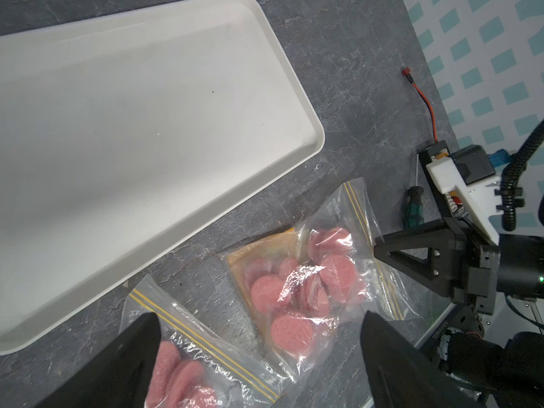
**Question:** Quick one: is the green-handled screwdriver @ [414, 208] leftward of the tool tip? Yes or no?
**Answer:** no

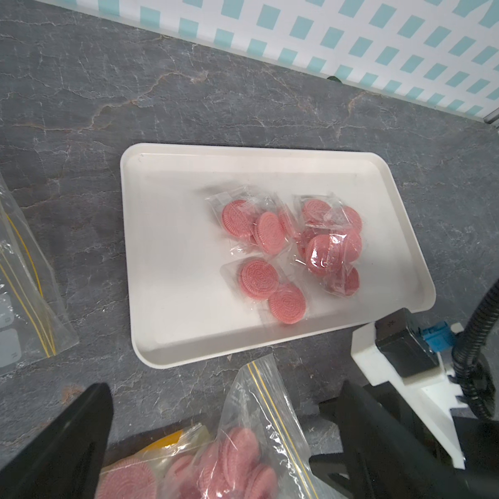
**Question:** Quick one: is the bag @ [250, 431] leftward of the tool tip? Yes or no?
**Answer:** no

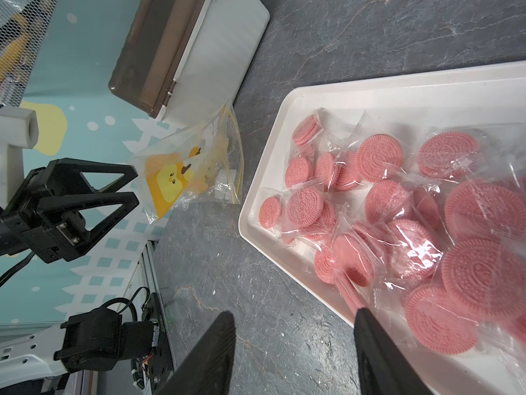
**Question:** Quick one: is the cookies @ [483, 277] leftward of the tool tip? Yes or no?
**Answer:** no

